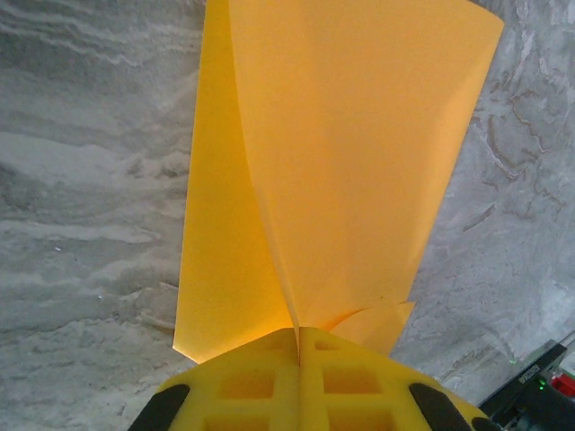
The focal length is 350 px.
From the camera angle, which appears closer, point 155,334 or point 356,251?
point 155,334

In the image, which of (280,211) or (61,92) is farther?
(280,211)

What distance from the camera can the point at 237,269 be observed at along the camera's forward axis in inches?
3.54

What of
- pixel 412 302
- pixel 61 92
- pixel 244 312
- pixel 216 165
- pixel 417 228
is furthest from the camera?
pixel 412 302

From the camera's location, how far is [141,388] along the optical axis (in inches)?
3.52

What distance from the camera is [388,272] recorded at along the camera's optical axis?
13.1cm

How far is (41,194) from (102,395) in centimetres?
5.2

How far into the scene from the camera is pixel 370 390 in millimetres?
69

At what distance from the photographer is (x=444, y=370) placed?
0.219 meters

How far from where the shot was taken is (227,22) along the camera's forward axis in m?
0.066

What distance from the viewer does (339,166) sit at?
9.6cm

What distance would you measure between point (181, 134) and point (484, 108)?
0.112 m

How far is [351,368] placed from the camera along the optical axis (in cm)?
7.0

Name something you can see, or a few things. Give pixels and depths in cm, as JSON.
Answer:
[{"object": "creased orange-yellow paper sheet", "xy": [342, 162], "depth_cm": 9.7}]

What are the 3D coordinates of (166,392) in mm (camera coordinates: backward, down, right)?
(-61, 31, -22)

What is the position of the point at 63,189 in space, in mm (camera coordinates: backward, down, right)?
(-62, -5, -40)

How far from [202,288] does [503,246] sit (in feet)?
0.573
